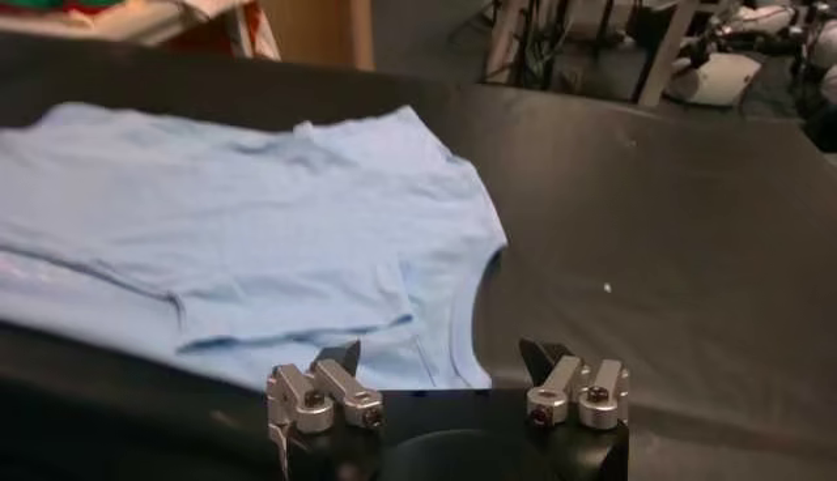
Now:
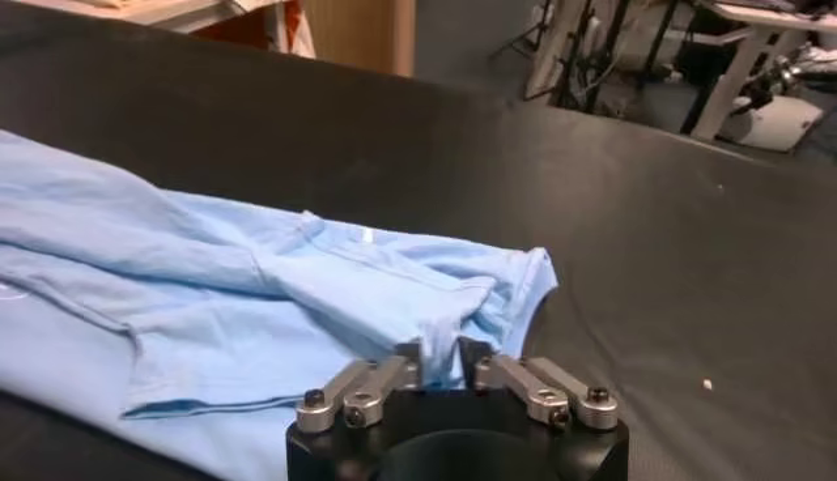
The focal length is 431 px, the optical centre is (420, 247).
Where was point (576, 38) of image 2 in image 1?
[527, 13]
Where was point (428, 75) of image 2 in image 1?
[389, 59]
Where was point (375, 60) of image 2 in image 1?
[337, 51]
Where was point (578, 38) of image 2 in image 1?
[531, 12]
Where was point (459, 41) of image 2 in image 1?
[417, 23]
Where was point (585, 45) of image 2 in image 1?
[539, 17]
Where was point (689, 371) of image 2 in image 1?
[601, 282]
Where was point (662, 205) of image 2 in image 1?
[588, 163]
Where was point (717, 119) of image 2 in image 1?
[660, 81]
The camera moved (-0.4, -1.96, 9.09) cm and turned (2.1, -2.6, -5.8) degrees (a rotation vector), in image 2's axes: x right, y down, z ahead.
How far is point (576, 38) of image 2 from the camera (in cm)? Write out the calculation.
Match in image 1: (527, 13)
Lens distortion: small
Without the rotation = (527, 13) rotated by (-2.1, 2.6, 5.8) degrees = (568, 43)
Disparity in x = 568 - 576 = -8 px, too small to triangulate
Depth by eye ≈ 197.9 cm
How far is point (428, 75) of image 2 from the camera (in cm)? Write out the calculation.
Match in image 1: (389, 59)
Lens distortion: small
Without the rotation = (389, 59) rotated by (-2.1, 2.6, 5.8) degrees = (427, 77)
Disparity in y = 77 - 75 = 2 px, too small to triangulate
Depth by eye ≈ 288.6 cm
